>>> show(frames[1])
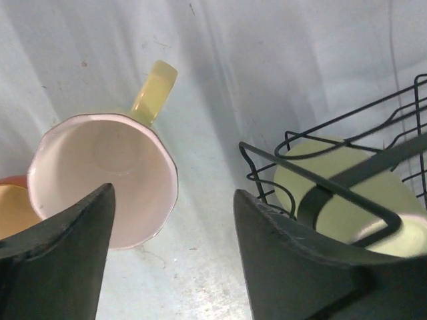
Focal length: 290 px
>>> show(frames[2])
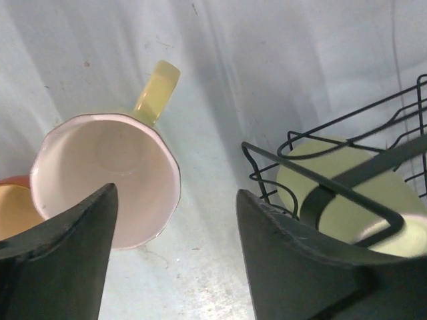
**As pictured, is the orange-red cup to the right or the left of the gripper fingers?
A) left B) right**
A

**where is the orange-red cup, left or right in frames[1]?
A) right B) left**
B

